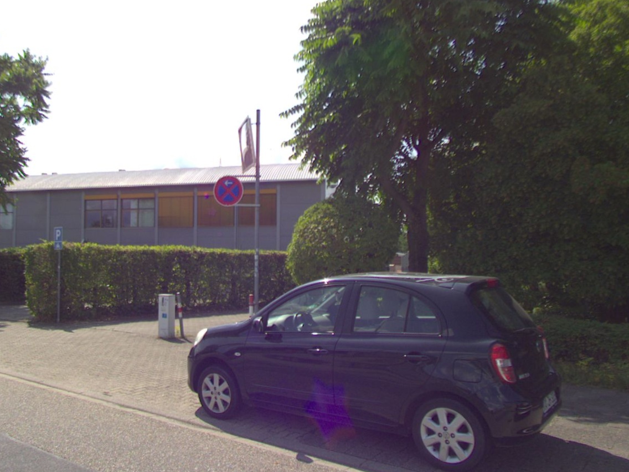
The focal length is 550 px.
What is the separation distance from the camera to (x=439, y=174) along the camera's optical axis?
40.9ft

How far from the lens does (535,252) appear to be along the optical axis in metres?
10.3

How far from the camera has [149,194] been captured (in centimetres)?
3596

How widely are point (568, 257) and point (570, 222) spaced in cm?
61

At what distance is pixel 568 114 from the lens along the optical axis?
10.6m

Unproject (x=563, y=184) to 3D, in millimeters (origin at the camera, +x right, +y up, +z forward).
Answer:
(4038, 819, 10014)

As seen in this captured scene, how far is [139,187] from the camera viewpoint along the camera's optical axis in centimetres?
3657

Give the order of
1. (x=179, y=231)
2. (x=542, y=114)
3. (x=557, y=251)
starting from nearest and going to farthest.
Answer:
(x=542, y=114) < (x=557, y=251) < (x=179, y=231)

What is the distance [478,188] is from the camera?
36.0 ft

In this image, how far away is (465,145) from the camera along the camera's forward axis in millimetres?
14595

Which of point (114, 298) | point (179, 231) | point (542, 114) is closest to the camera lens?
point (542, 114)

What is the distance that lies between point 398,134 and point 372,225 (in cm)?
204

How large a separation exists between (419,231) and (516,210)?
276cm

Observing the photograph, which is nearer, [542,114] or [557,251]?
[542,114]

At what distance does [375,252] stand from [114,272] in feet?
30.4

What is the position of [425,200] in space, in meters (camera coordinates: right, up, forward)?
(2.32, 0.74, 12.51)

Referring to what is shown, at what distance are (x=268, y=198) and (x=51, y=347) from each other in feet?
80.2

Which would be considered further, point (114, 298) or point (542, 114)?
point (114, 298)

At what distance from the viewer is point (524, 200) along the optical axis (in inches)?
399

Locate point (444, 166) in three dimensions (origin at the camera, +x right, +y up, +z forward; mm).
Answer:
(2700, 1435, 12509)

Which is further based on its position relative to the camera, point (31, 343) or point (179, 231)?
point (179, 231)

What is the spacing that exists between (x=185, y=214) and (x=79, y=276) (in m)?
20.9

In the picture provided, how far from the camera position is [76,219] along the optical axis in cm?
3639
